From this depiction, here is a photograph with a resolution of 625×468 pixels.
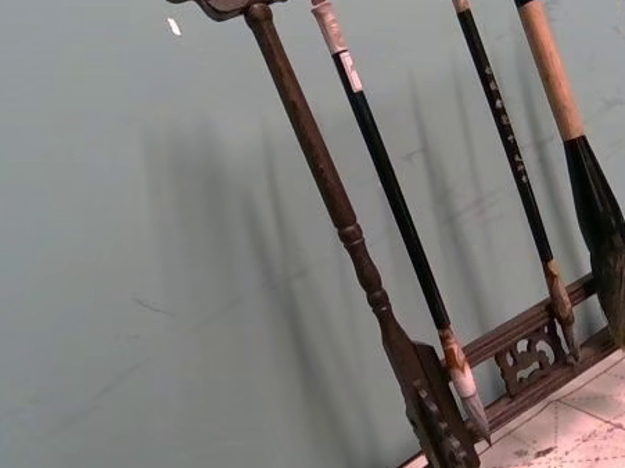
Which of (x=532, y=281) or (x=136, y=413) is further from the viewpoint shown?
(x=532, y=281)

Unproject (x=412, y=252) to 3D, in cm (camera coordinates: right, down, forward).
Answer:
(5.6, 1.0, 30.1)

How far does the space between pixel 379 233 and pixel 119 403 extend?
0.692ft

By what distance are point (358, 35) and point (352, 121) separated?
5.9 cm

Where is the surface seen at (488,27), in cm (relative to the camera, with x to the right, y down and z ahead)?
(13.3, -15.6, 40.9)

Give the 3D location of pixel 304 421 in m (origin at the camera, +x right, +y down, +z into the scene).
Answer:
(-0.006, 0.136, 0.392)

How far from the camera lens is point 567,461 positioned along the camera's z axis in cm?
29.8

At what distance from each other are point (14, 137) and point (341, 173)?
0.20m

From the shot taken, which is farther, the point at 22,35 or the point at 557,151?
the point at 557,151

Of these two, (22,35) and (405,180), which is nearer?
(22,35)

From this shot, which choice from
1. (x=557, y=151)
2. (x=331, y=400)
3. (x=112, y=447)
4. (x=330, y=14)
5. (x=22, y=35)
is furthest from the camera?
(x=557, y=151)

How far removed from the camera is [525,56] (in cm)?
41.9

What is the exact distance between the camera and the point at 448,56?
402 millimetres

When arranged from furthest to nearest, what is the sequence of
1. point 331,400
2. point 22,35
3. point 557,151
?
point 557,151, point 331,400, point 22,35

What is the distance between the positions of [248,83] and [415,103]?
121mm

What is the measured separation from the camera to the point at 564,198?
43.3 centimetres

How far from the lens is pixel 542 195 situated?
43.0cm

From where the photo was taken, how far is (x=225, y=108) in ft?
1.20

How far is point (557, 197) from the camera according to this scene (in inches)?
17.09

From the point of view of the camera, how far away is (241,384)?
1.249ft

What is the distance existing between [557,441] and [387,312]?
144 mm

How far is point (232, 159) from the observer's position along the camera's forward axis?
369 millimetres

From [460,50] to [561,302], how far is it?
8.03 inches
